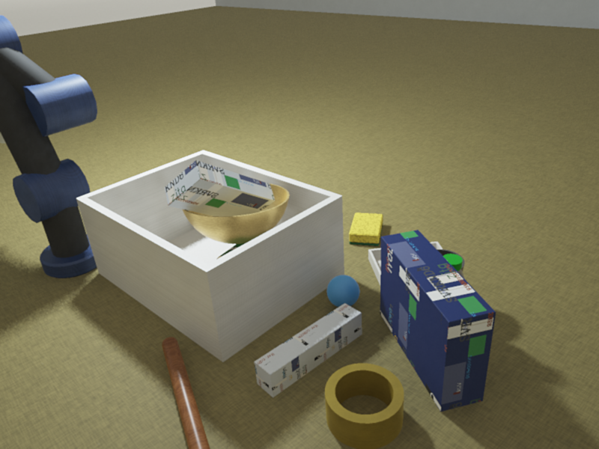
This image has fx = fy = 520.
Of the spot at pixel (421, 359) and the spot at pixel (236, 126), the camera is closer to the spot at pixel (421, 359).
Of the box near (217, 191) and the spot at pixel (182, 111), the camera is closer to the box near (217, 191).
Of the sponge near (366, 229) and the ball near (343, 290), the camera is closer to the ball.
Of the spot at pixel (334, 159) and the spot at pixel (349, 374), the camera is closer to the spot at pixel (349, 374).
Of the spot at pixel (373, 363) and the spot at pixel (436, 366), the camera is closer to the spot at pixel (436, 366).
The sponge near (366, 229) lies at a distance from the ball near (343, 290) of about 10 in.
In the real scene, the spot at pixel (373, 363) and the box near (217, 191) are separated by 15 in, point to point.
